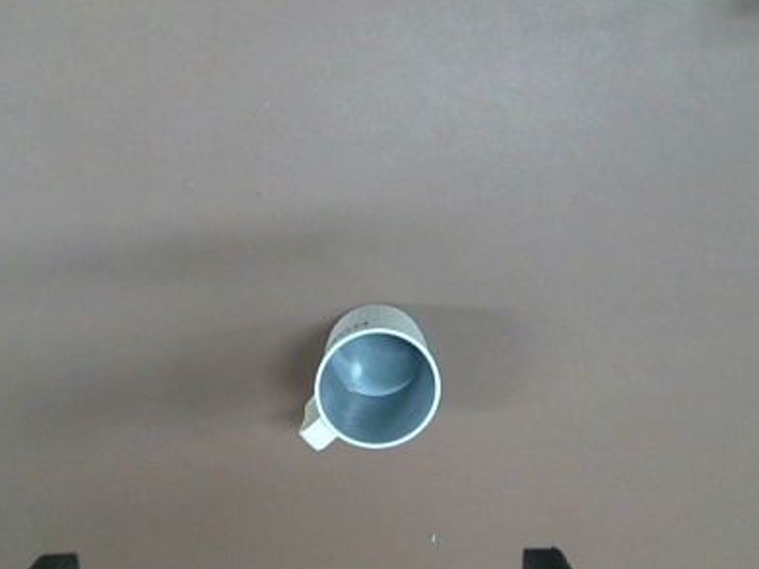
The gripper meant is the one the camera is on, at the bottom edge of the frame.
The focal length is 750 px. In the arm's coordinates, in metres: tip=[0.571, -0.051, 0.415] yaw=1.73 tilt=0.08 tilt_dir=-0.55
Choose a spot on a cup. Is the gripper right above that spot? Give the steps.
Cup: pixel (381, 377)
Spot straight below the gripper: (361, 271)
Error right in the picture ≈ 0.014 m
Error up in the picture ≈ -0.082 m
Picture right, in the arm's axes = (cos(yaw), sin(yaw)) = (cos(1.73), sin(1.73)) = (-0.159, 0.987)
Picture up, in the arm's axes = (-sin(yaw), cos(yaw)) = (-0.987, -0.159)
Move = error right * picture right + error up * picture up = 0.014 * (-0.159, 0.987) + (-0.082) * (-0.987, -0.159) = (0.079, 0.027) m
Target = tip + move = (0.571, -0.051) + (0.079, 0.027) = (0.650, -0.024) m
Distance to move = sqrt(0.079^2 + 0.027^2) = 0.083 m
Lined up (within 0.02 m)? 0.083 >= 0.02, so no
